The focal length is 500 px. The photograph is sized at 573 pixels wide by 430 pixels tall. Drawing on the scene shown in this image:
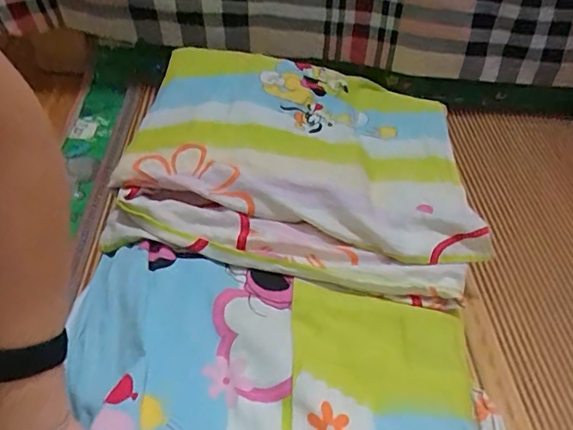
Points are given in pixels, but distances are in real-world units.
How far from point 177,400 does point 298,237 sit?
0.229 metres

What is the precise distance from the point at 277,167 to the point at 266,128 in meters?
0.101

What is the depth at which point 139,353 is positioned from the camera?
458 mm

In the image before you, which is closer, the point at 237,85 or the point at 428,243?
the point at 428,243

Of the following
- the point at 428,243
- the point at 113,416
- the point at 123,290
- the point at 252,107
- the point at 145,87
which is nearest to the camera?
the point at 113,416

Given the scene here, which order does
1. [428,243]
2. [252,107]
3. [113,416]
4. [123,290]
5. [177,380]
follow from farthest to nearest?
[252,107]
[428,243]
[123,290]
[177,380]
[113,416]

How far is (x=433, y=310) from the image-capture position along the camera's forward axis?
0.561 metres

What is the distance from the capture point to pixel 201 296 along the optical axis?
53.0cm

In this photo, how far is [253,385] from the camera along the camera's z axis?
46.4 cm

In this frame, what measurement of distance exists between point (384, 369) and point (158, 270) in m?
0.261

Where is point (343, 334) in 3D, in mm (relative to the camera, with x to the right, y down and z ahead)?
(58, 121, 511)

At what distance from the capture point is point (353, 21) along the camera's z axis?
1009mm

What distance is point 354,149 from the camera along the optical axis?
0.739 metres

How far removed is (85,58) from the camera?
0.936 metres

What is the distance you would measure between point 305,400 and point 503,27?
942 millimetres

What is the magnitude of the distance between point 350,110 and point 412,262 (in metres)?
0.328

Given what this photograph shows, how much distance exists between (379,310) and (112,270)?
0.987 ft

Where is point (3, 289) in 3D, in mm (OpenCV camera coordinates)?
(-182, 48, 322)

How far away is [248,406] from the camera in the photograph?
1.469 ft

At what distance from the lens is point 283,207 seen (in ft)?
1.937

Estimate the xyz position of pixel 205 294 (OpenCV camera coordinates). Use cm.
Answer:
(-8.6, 8.4, 53.2)

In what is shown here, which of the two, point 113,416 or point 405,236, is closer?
point 113,416

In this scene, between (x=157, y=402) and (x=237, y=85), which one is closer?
(x=157, y=402)
